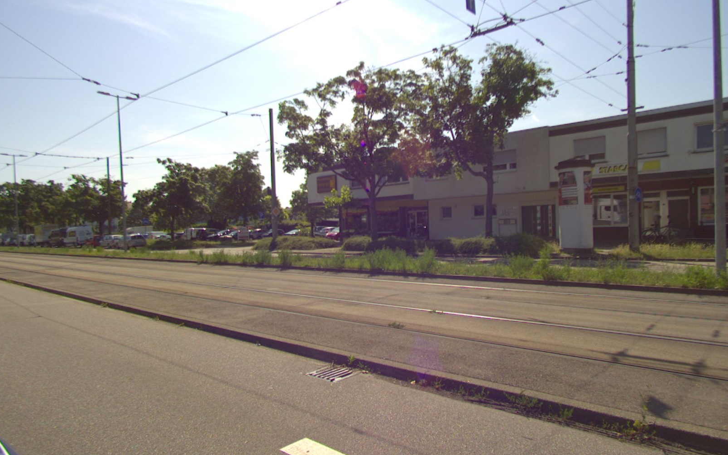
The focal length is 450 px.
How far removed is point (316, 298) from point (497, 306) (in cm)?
397

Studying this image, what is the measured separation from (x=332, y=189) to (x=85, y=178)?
40.2 metres

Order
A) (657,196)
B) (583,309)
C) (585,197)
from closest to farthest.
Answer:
1. (583,309)
2. (585,197)
3. (657,196)

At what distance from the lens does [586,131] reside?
2588 centimetres

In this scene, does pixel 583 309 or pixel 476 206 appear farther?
pixel 476 206

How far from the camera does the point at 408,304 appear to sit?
8611 mm

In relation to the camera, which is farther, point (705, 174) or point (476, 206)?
point (476, 206)

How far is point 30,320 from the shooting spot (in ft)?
28.1

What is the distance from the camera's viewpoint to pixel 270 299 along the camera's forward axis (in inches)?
393

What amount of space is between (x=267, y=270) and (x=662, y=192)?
75.3 ft

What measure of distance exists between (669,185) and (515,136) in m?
8.84

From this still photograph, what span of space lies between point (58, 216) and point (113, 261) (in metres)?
49.4

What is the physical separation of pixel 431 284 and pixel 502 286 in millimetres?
1720

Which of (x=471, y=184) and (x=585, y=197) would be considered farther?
(x=471, y=184)

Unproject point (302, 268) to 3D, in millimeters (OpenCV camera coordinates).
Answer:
(-2181, 1404, 15966)

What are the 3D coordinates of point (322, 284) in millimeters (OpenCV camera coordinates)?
(-1148, 1523, 12354)

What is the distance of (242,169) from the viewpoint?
158 ft

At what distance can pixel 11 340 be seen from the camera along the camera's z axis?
6.86 metres

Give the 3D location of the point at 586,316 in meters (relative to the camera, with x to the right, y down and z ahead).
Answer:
(3.44, 1.33, 6.93)

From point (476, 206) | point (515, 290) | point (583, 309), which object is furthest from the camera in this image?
point (476, 206)

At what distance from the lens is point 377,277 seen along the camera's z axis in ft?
43.8

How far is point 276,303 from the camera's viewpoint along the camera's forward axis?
9.30m

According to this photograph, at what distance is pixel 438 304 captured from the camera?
27.7ft
